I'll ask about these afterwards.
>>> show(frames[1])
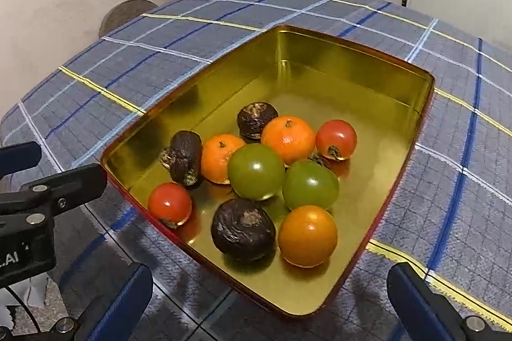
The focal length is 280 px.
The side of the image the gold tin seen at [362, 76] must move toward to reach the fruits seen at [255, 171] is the left.
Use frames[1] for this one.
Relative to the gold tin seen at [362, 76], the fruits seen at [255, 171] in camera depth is closer.
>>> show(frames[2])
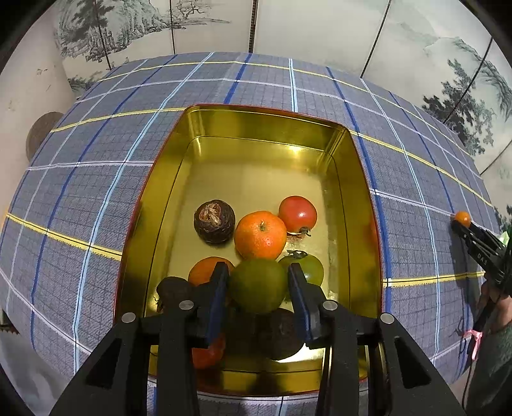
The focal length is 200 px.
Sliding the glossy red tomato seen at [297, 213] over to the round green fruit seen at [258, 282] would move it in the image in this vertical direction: down.
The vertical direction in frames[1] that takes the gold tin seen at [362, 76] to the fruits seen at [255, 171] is down.
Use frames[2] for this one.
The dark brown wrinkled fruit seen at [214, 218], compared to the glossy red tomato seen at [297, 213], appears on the left side in the image.
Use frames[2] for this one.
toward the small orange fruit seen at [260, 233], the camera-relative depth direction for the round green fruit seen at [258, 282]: farther
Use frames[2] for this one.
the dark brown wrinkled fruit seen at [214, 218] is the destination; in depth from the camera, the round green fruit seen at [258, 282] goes farther
